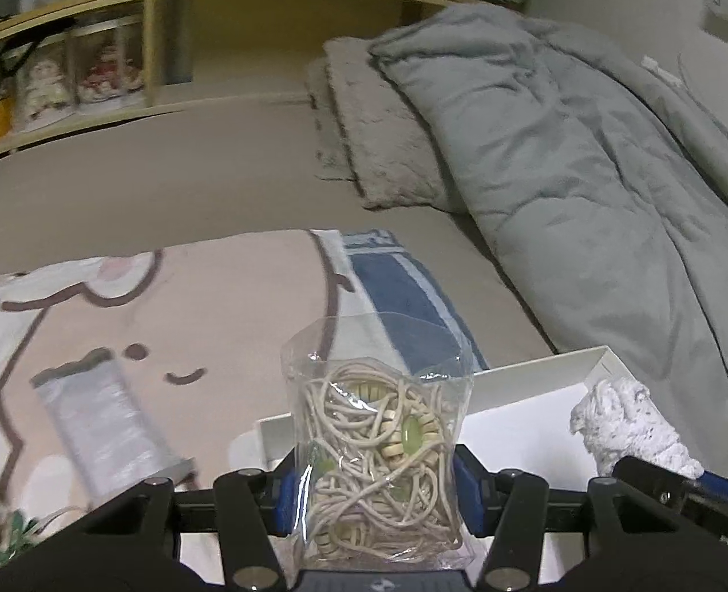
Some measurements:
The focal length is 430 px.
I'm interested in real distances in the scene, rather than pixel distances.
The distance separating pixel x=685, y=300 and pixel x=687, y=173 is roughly 29 centimeters.
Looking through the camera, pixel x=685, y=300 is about 33 centimeters away.
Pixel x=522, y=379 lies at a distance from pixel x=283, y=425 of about 19 centimeters.
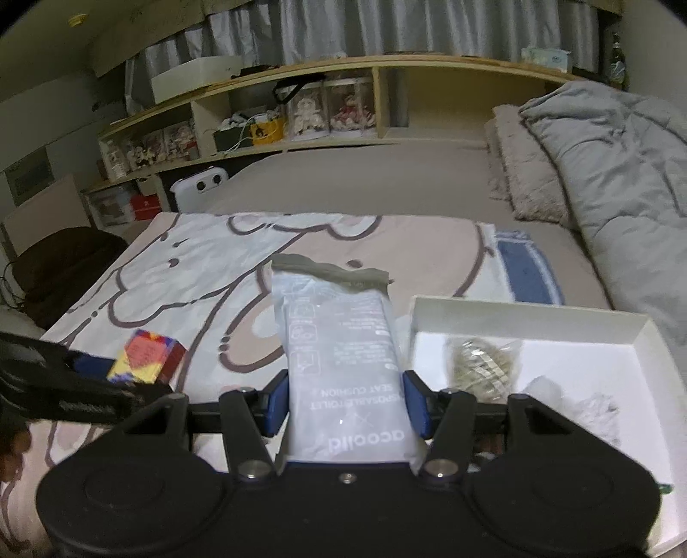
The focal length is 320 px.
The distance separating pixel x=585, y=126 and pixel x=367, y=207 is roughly 51 centimeters.
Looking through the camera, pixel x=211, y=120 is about 106 centimeters away.
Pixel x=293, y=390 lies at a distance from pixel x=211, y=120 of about 131 centimeters.
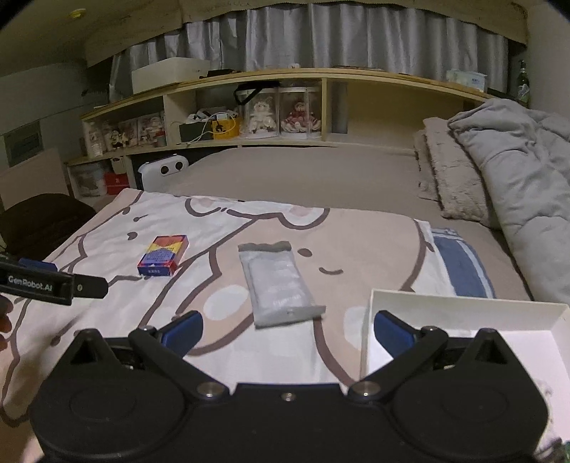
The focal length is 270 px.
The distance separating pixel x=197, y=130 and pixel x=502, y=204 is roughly 117 centimeters.
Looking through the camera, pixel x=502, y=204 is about 41 centimeters away.
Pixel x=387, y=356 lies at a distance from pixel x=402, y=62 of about 120 centimeters.
